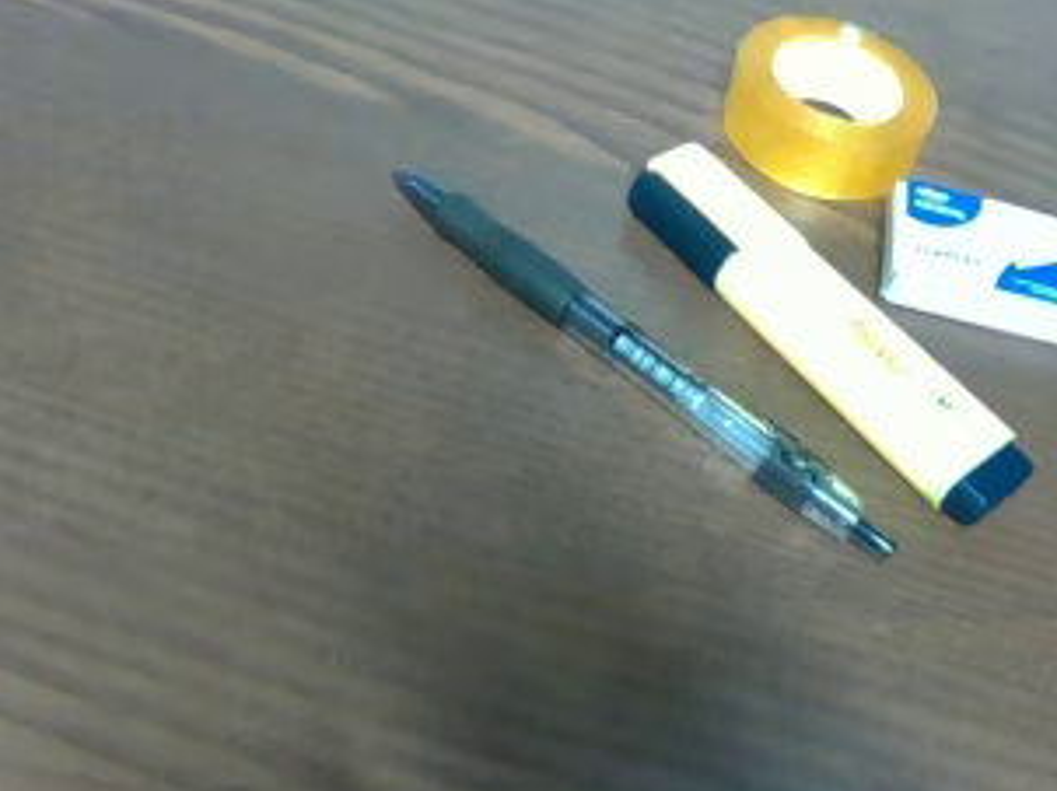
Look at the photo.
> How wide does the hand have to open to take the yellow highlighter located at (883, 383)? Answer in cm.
Around 2.3 cm.
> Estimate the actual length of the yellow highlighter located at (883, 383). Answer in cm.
Around 11.5 cm.
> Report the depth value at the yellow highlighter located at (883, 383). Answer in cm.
Around 25.3 cm.
